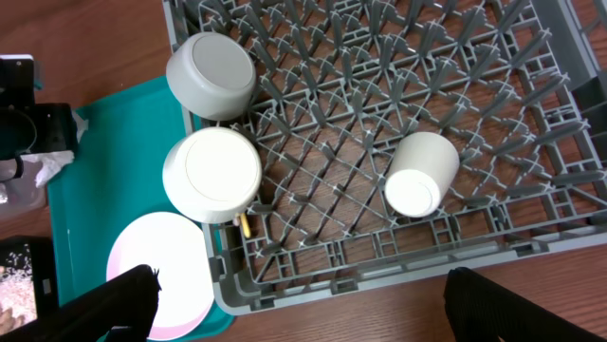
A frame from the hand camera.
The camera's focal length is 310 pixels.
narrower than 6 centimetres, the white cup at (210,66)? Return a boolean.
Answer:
False
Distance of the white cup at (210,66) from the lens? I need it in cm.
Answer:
37.6 centimetres, roughly.
